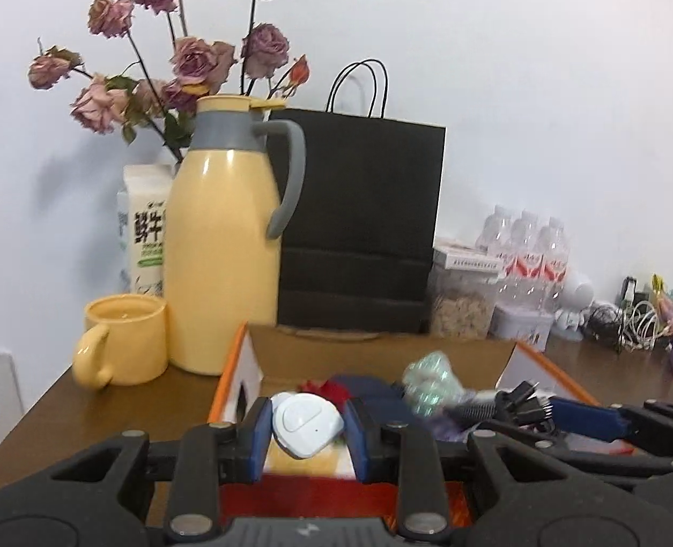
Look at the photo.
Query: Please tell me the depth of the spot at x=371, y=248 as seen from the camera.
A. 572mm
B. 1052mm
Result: A.
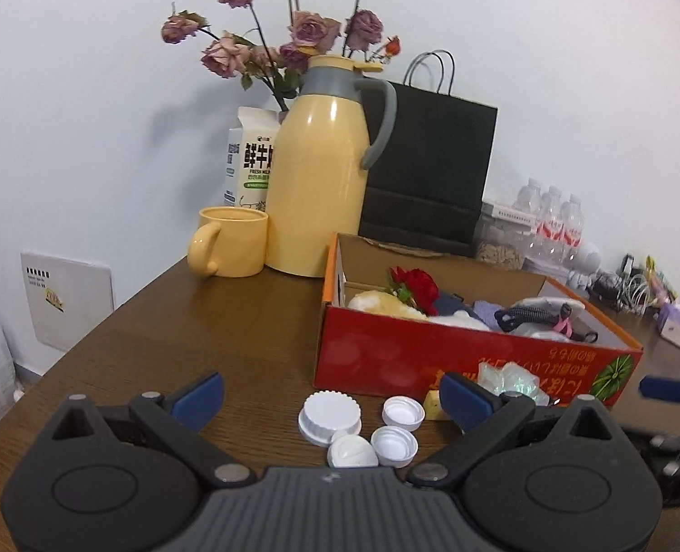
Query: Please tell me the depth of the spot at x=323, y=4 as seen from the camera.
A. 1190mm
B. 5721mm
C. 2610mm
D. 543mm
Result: D.
